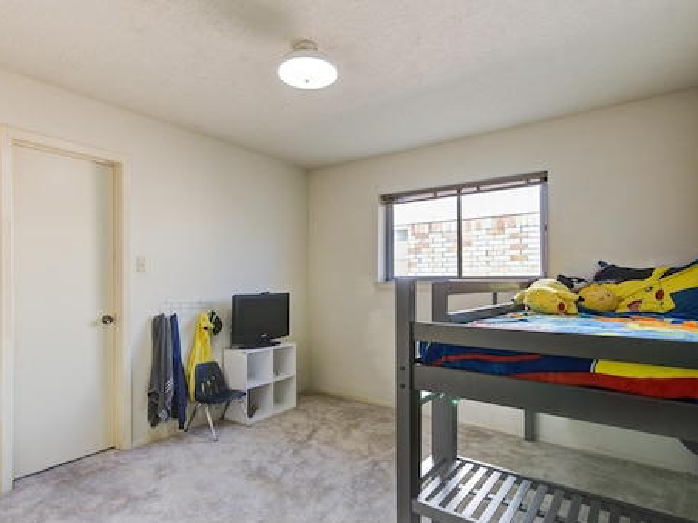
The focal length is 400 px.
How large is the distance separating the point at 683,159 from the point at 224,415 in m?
3.71

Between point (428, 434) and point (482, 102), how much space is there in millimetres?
2346

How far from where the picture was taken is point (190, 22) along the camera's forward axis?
1845mm

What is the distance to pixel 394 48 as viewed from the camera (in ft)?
6.73

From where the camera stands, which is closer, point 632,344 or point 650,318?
point 632,344

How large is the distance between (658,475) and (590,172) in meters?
1.93

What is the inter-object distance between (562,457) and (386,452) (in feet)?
3.72

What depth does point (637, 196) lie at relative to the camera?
8.60 feet

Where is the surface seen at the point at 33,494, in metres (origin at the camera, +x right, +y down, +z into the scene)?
(-1.72, 1.27, 2.08)

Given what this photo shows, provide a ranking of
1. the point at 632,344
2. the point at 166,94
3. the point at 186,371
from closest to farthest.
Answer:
the point at 632,344 < the point at 166,94 < the point at 186,371

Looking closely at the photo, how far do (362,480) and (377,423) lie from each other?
0.94m

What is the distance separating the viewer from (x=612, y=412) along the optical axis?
0.97 meters

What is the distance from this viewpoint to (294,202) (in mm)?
4117

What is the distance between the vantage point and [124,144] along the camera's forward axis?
2778mm

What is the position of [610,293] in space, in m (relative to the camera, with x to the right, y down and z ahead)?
(1.49, 0.19, 2.30)

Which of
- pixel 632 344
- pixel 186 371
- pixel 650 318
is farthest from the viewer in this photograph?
pixel 186 371

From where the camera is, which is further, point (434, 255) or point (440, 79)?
point (434, 255)

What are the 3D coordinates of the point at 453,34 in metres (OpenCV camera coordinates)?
(0.49, -1.06, 1.94)

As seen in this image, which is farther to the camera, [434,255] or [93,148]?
[434,255]

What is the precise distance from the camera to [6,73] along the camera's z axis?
225 centimetres

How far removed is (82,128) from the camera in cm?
257

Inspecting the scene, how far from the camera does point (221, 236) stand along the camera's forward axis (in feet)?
11.1

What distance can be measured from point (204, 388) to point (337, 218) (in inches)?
78.8
